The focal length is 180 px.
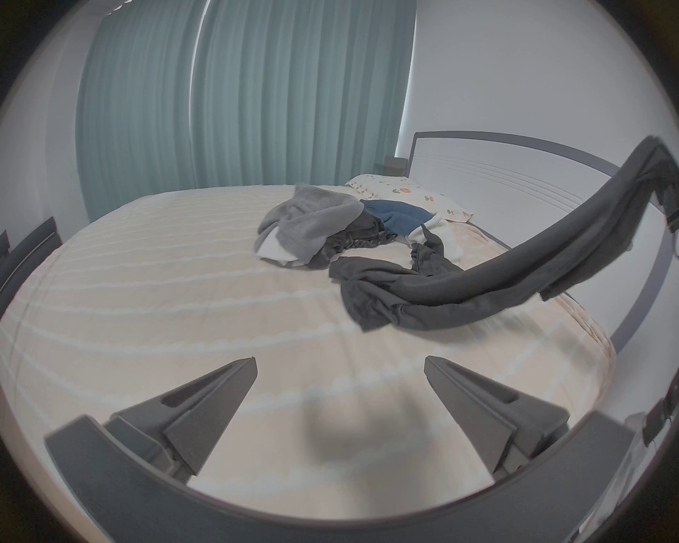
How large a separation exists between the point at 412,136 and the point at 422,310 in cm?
144.4

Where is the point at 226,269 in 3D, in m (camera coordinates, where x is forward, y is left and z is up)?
(0.319, 0.214, 0.003)

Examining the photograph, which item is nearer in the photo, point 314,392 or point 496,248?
point 314,392

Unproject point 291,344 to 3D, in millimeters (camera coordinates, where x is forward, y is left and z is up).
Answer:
(214, 58, -91)

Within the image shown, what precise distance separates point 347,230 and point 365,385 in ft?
1.060

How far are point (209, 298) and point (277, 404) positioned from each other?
19.8 cm

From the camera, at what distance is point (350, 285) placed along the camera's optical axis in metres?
0.290

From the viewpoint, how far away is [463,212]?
735 millimetres

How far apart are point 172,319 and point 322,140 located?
59.82 inches

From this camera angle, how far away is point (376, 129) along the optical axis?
1285 millimetres

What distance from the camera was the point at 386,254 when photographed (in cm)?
43.7

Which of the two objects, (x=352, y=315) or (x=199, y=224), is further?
(x=199, y=224)

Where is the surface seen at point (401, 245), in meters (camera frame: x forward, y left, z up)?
(0.486, -0.172, 0.070)

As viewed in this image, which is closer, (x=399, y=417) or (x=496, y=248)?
(x=399, y=417)

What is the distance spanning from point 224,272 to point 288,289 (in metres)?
0.137

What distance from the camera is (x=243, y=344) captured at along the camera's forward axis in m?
0.202

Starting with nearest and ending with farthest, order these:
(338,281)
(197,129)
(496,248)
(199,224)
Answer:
(338,281) < (199,224) < (496,248) < (197,129)

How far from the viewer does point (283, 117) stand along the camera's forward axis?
1090mm

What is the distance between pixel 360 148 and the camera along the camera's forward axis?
1.371 meters

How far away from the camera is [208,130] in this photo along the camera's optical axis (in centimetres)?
100.3

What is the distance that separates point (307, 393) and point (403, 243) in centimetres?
44.8

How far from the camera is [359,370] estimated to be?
19.5 centimetres

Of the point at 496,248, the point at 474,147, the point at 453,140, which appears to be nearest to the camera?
the point at 496,248
